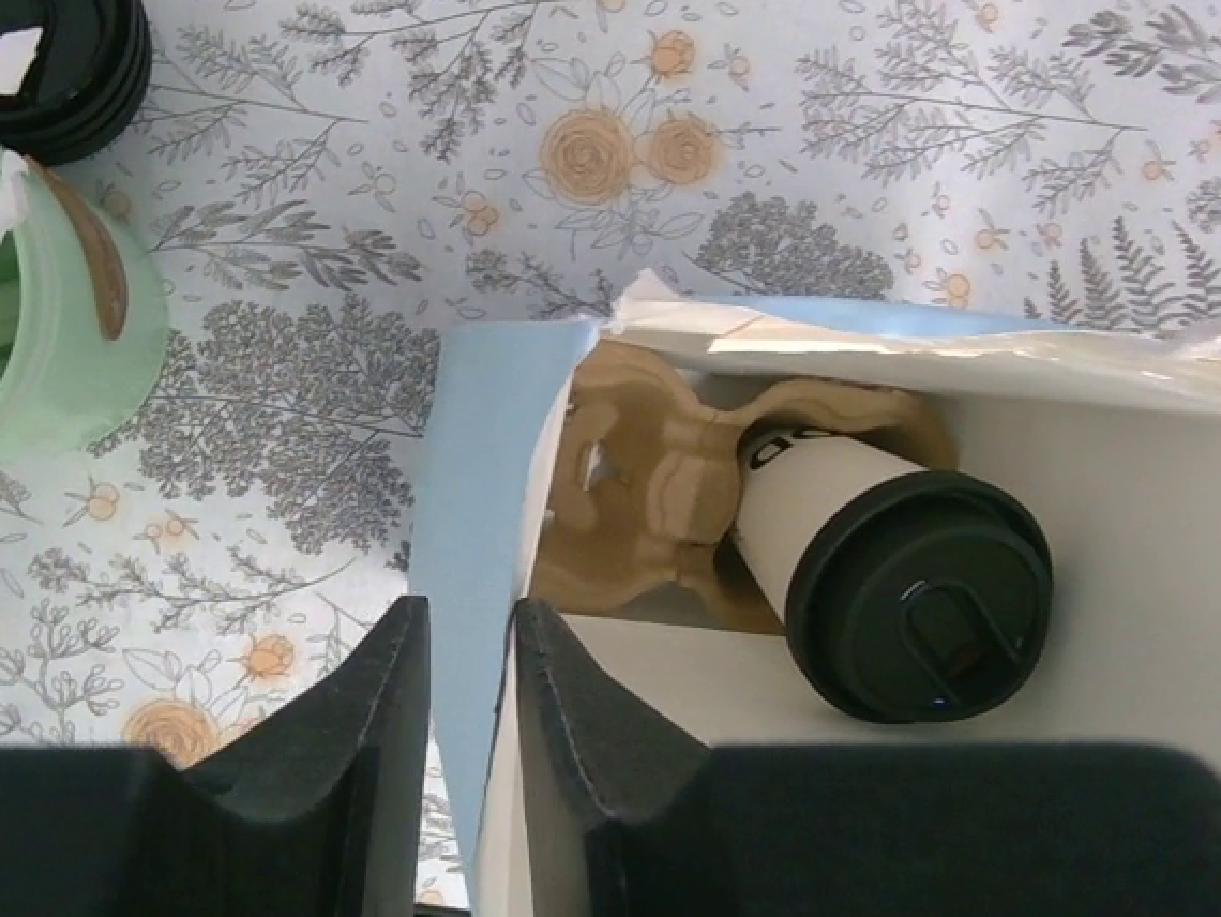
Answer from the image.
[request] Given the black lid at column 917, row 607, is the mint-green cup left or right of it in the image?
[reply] left
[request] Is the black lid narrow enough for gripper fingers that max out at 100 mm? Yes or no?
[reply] yes
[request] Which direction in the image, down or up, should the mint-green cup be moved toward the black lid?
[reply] down
